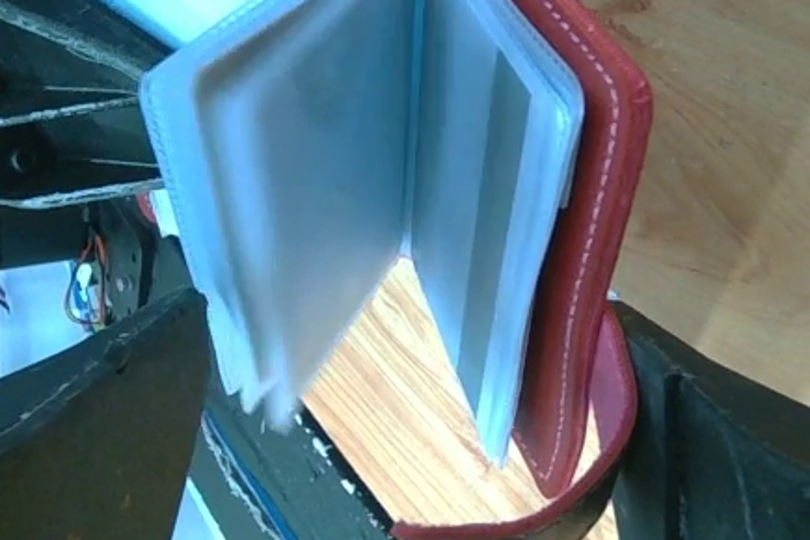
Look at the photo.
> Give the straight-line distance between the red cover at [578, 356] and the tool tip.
37 millimeters.
